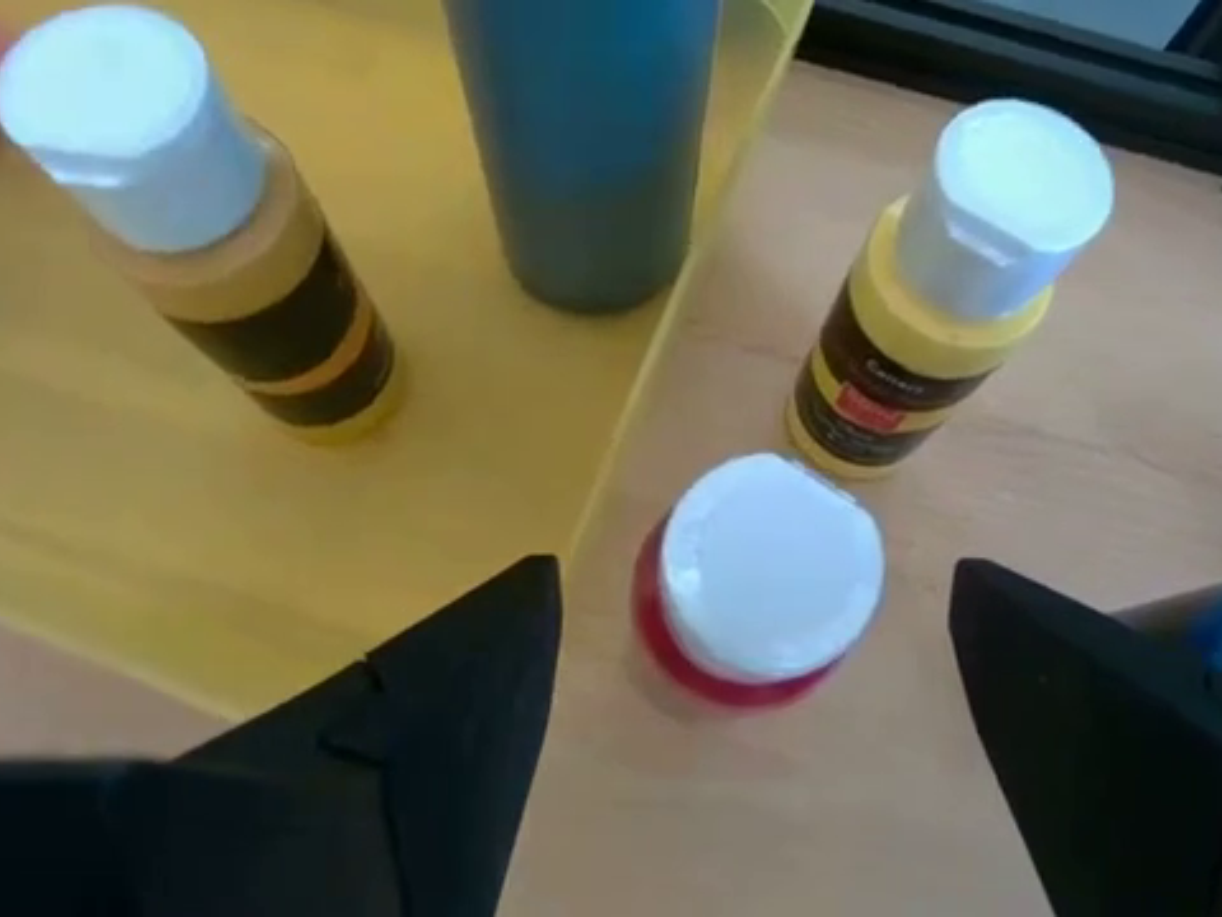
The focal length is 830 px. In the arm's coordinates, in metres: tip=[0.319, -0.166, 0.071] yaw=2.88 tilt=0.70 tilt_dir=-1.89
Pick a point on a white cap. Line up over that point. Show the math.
White cap: pixel (108, 92)
Going straight down, the gripper lands at: (768, 593)
Gap right in the image ≈ -0.088 m
Gap up in the image ≈ 0.063 m
Image right, in the arm's axes = (cos(yaw), sin(yaw)) = (cos(2.88), sin(2.88)) = (-0.966, 0.259)
Image up, in the arm's axes = (-sin(yaw), cos(yaw)) = (-0.259, -0.966)
Move = gap right * image right + gap up * image up = -0.088 * (-0.966, 0.259) + 0.063 * (-0.259, -0.966) = (0.069, -0.084) m
New position = tip + move = (0.319, -0.166) + (0.069, -0.084) = (0.388, -0.250) m
Distance to move = sqrt(0.069^2 + (-0.084)^2) = 0.109 m
Already lined up (within 0.02 m)? 0.109 >= 0.02, so no
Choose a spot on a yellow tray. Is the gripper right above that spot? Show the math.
Yellow tray: pixel (215, 551)
Going straight down, the gripper lands at: (768, 593)
Gap right in the image ≈ -0.116 m
Gap up in the image ≈ 0.024 m
Image right, in the arm's axes = (cos(yaw), sin(yaw)) = (cos(2.88), sin(2.88)) = (-0.966, 0.259)
Image up, in the arm's axes = (-sin(yaw), cos(yaw)) = (-0.259, -0.966)
Move = gap right * image right + gap up * image up = -0.116 * (-0.966, 0.259) + 0.024 * (-0.259, -0.966) = (0.106, -0.053) m
New position = tip + move = (0.319, -0.166) + (0.106, -0.053) = (0.425, -0.219) m
Distance to move = sqrt(0.106^2 + (-0.053)^2) = 0.119 m
Lined up (within 0.02 m)? 0.119 >= 0.02, so no
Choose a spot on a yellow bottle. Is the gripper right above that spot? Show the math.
Yellow bottle: pixel (973, 245)
Going straight down, the gripper lands at: (768, 593)
Gap right in the image ≈ 0.031 m
Gap up in the image ≈ 0.050 m
Image right, in the arm's axes = (cos(yaw), sin(yaw)) = (cos(2.88), sin(2.88)) = (-0.966, 0.259)
Image up, in the arm's axes = (-sin(yaw), cos(yaw)) = (-0.259, -0.966)
Move = gap right * image right + gap up * image up = 0.031 * (-0.966, 0.259) + 0.050 * (-0.259, -0.966) = (-0.043, -0.040) m
New position = tip + move = (0.319, -0.166) + (-0.043, -0.040) = (0.276, -0.206) m
Distance to move = sqrt((-0.043)^2 + (-0.040)^2) = 0.059 m
Lined up (within 0.02 m)? 0.059 >= 0.02, so no
